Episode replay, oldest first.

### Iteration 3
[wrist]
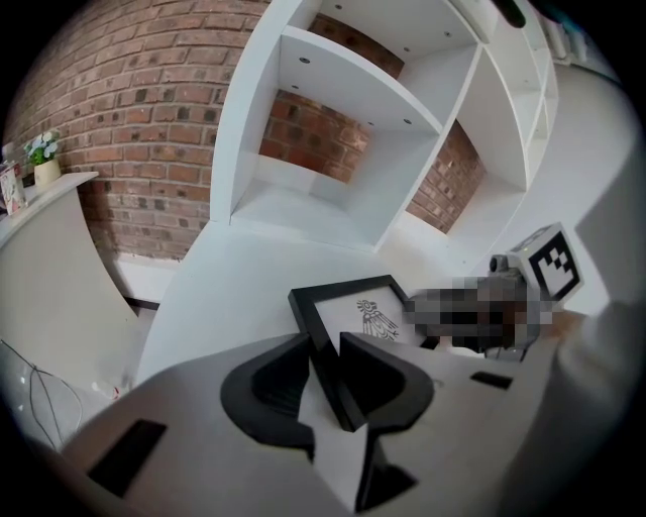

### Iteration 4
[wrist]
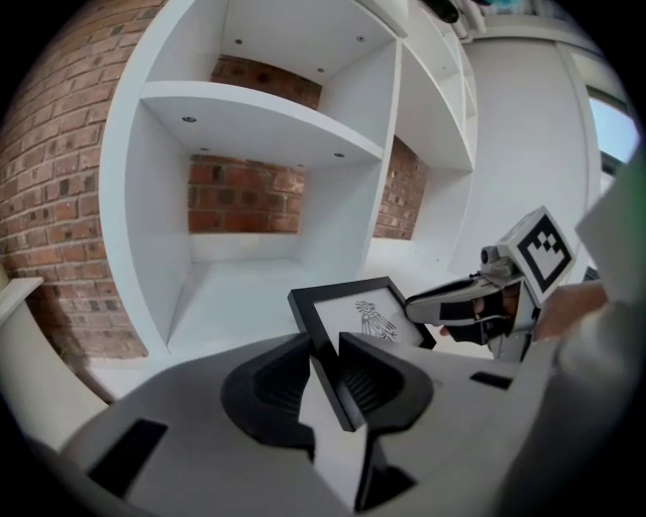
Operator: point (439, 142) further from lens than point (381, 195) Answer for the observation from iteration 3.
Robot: Nope.
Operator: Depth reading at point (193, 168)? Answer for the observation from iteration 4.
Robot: 0.275m.
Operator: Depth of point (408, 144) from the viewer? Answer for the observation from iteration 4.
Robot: 0.520m.
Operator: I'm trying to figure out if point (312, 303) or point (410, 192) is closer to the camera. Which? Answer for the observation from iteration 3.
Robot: Point (312, 303).
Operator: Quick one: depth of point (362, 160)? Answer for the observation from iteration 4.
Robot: 0.192m.
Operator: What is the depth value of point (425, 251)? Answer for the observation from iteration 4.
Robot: 0.752m.
